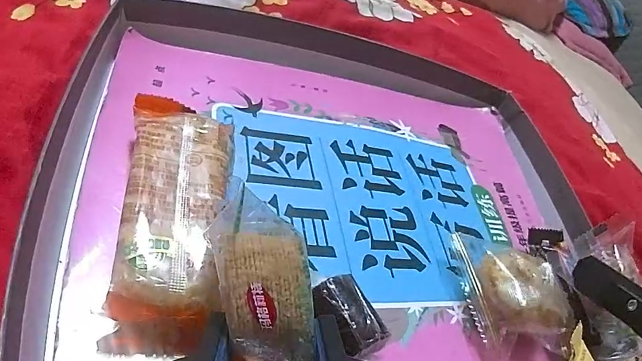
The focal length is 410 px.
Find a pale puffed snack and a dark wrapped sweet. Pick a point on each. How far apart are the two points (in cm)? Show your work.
Pale puffed snack: pixel (520, 287), depth ≈ 16.6 cm
Dark wrapped sweet: pixel (349, 311), depth ≈ 14.0 cm
Gap in the image plane ≈ 8.8 cm
Depth gap = 16.6 - 14.0 = 2.6 cm
Distance = sqrt(gap in the image plane^2 + depth gap^2) = sqrt(8.8^2 + 2.6^2) = 9.2 cm
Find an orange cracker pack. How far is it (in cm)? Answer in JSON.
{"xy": [168, 230], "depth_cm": 13.1}
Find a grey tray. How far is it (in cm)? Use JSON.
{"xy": [30, 230], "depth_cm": 11.7}
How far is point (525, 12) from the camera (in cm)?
74.4
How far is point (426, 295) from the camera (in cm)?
18.1
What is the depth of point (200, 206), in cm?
14.0
